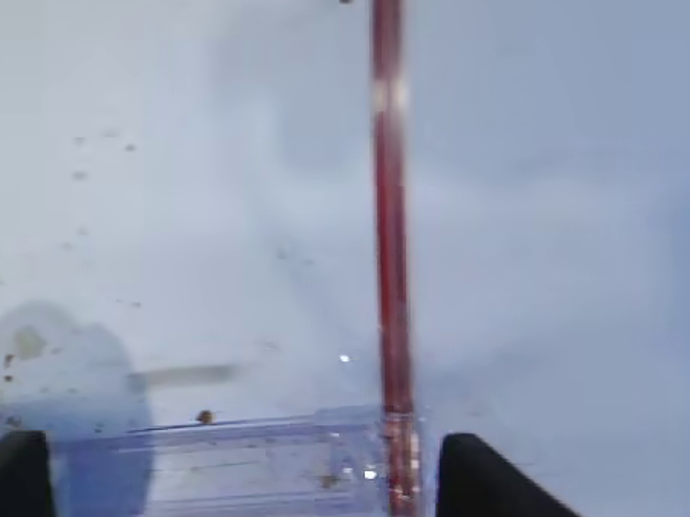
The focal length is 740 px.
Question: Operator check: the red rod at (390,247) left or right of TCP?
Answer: Right

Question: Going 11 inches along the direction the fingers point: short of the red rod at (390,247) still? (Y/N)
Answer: N

